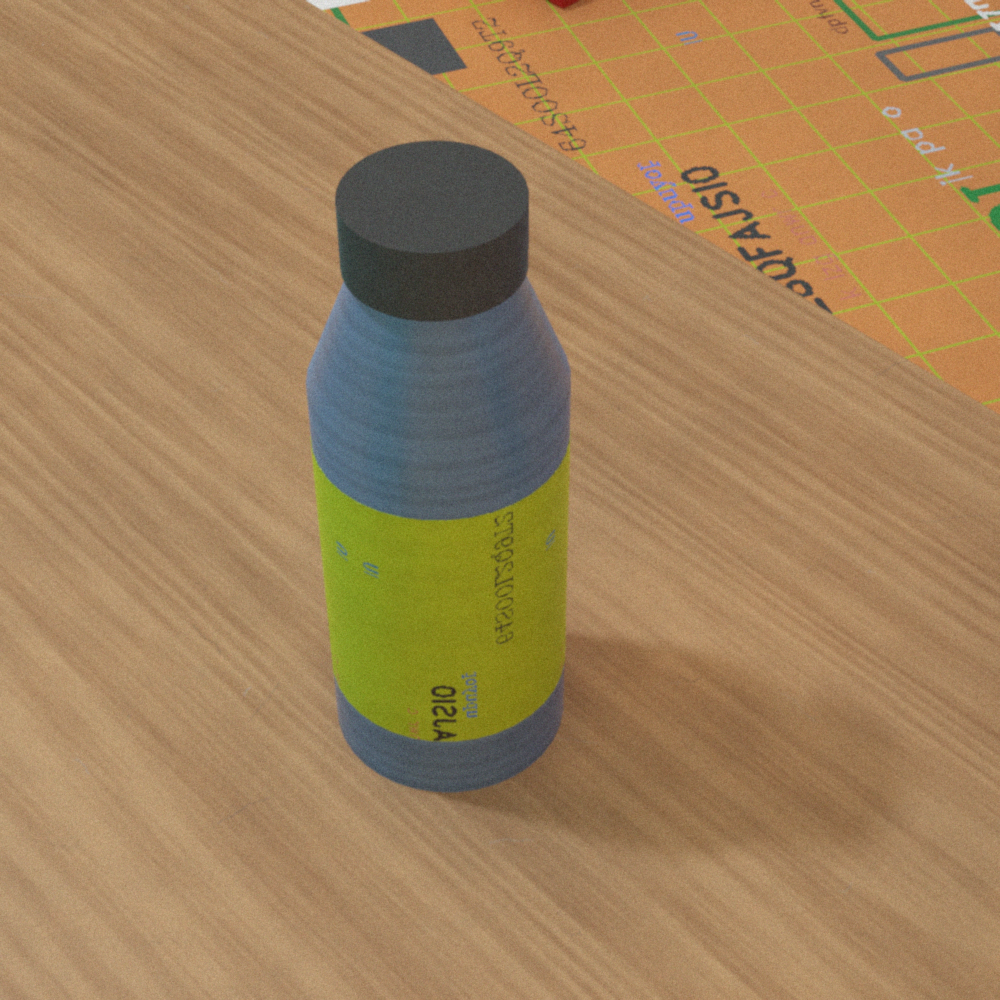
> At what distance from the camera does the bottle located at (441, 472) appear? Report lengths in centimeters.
About 31.8 cm.
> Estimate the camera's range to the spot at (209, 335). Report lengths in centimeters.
About 47.4 cm.
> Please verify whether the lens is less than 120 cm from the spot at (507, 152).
Yes.
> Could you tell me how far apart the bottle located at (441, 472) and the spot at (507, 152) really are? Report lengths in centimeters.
About 22.8 cm.
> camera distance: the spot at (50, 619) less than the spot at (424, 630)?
No.
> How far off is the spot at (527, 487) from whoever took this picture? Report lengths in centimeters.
About 32.8 cm.
